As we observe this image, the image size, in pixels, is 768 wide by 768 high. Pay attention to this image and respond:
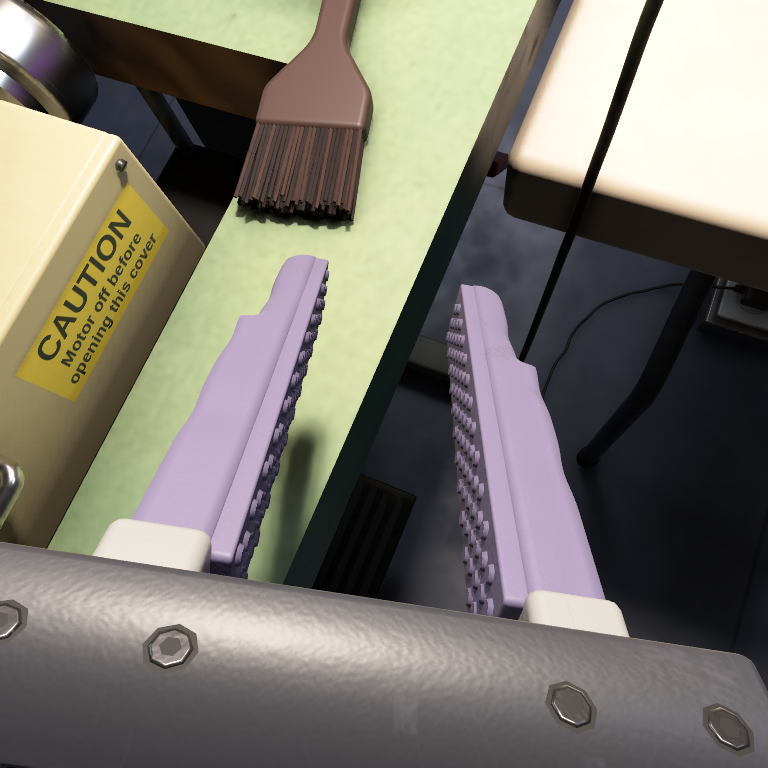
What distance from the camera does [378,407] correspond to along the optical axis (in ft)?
0.783

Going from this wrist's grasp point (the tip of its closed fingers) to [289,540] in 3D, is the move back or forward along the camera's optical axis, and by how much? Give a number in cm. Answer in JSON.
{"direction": "forward", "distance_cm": 3.4}

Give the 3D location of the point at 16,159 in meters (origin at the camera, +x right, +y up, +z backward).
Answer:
(-0.114, 0.070, -0.192)

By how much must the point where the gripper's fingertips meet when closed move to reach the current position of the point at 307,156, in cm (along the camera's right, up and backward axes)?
(-3.0, 6.2, -6.4)

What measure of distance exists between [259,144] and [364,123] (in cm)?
4.1

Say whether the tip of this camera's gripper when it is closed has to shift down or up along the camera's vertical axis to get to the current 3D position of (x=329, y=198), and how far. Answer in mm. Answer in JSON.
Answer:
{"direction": "up", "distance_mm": 45}

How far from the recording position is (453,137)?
0.778 feet

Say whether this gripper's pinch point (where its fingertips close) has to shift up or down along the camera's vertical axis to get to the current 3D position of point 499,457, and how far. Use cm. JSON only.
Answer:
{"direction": "down", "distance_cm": 3.5}

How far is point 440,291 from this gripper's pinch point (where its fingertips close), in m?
0.895

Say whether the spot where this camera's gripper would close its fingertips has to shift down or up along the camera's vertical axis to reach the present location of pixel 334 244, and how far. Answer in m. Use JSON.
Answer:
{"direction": "up", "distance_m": 0.029}

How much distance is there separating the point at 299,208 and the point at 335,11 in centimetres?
8.7

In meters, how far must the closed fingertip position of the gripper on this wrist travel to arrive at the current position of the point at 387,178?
0.088

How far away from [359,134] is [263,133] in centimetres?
3.7

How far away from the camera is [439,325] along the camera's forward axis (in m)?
1.029

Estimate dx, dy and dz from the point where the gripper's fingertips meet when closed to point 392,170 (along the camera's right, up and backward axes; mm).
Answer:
(2, 59, -69)

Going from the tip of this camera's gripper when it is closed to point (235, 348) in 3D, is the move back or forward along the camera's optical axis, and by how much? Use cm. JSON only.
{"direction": "back", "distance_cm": 5.0}

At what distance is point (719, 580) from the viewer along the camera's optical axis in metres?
0.870

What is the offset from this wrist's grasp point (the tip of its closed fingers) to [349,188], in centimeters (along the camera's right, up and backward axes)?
(-1.4, 4.8, -5.9)

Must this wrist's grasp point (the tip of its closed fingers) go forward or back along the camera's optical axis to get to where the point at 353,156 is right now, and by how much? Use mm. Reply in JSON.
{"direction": "forward", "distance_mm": 64}

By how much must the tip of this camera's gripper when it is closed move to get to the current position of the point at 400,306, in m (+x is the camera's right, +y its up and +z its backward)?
(0.004, 0.005, -0.053)
